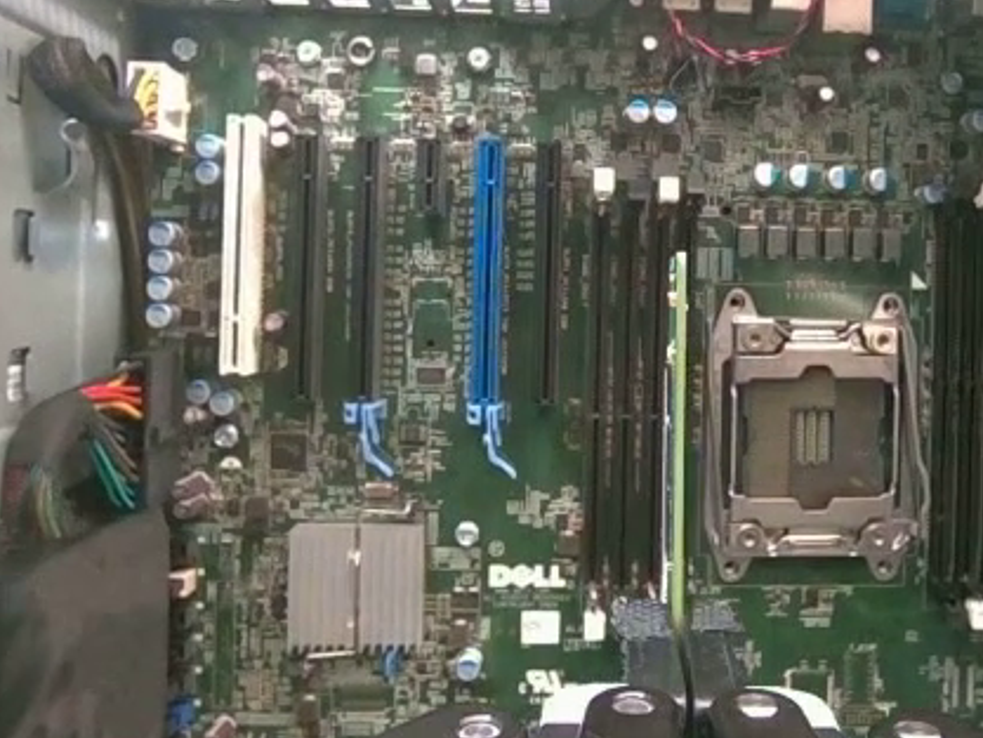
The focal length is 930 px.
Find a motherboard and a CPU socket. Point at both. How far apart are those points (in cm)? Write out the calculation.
Motherboard: at (578, 262), depth ≈ 32.6 cm
CPU socket: at (814, 472), depth ≈ 33.0 cm
Gap in the image plane ≈ 11.2 cm
Depth gap = 33.0 − 32.6 = 0.4 cm
Total distance = √(gap in the image plane² + depth gap²) = √(11.2² + 0.4²) = 11.2 cm
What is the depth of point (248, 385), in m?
0.32
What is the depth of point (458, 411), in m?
0.32
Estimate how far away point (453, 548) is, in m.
0.32
